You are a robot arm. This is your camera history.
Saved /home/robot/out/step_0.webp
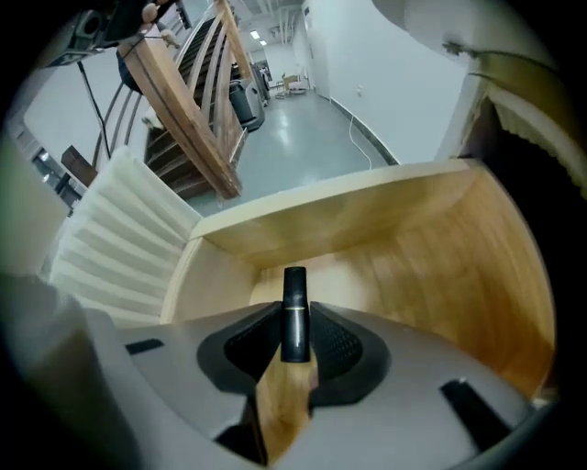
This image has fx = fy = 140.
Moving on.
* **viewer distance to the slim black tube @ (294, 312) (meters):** 0.12
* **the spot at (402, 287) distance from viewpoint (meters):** 0.13
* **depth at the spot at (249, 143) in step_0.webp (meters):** 1.46
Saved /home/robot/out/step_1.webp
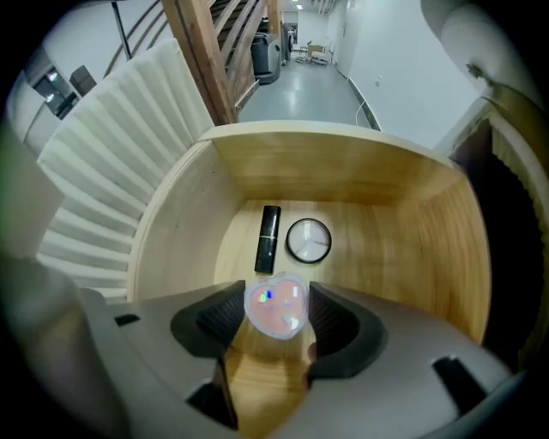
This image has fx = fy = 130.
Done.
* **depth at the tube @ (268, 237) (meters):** 0.15
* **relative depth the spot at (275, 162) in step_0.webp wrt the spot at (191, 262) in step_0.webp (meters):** 1.09
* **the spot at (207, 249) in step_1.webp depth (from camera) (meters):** 0.13
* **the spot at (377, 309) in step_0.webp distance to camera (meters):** 0.13
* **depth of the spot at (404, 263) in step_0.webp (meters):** 0.14
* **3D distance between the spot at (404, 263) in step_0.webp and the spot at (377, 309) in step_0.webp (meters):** 0.06
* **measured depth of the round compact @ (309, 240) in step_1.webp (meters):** 0.15
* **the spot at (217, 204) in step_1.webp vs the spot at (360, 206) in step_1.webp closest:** spot at (217, 204) in step_1.webp
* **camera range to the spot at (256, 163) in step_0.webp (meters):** 1.21
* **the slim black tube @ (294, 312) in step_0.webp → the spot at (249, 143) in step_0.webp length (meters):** 1.88
